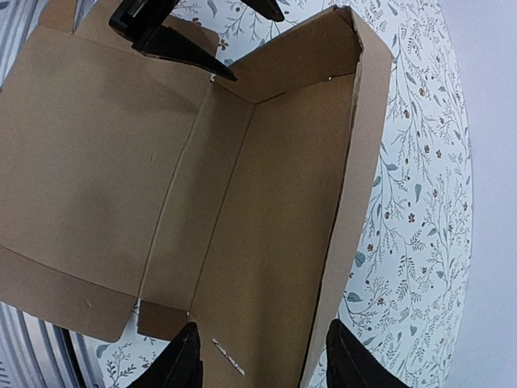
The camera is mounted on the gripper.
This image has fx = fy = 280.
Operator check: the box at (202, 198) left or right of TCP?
left
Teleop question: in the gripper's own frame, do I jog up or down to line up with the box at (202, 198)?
down
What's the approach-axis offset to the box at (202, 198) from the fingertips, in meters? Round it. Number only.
0.20
